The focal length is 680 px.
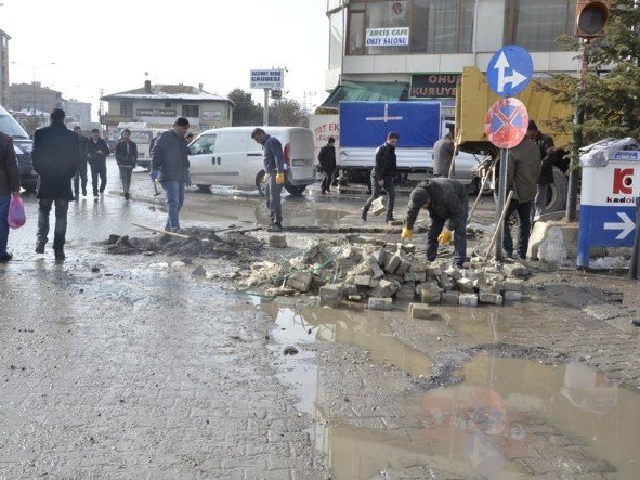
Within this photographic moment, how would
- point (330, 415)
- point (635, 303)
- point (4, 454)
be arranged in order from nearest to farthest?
point (4, 454) → point (330, 415) → point (635, 303)

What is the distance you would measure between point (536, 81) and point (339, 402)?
23.7ft

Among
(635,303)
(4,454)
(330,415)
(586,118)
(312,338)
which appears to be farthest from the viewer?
(586,118)

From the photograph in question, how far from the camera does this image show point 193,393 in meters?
4.25

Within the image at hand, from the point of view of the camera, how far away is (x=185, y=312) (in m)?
6.28

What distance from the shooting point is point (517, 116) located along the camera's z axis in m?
8.19

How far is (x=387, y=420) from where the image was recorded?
3915 mm

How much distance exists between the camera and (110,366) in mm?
4720

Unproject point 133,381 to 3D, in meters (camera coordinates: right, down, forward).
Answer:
(-1.22, 0.93, 4.43)

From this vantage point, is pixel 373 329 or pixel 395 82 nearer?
pixel 373 329

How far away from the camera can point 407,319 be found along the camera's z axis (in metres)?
6.27

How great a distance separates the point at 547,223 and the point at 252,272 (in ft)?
13.0

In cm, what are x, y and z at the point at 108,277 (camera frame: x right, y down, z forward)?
(-240, 43, 765)

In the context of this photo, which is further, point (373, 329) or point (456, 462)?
point (373, 329)

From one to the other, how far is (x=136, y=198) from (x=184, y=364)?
13.3 m

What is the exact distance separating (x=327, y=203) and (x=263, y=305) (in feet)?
38.0

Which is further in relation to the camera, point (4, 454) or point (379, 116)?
point (379, 116)

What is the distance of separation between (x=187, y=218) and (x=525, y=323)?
29.3 ft

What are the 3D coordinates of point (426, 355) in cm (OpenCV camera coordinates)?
(81, 88, 518)

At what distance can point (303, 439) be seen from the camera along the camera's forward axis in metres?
3.64

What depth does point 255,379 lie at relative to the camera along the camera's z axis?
4533mm

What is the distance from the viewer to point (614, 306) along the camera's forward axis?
6835 millimetres

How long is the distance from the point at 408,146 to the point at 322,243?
14.9m
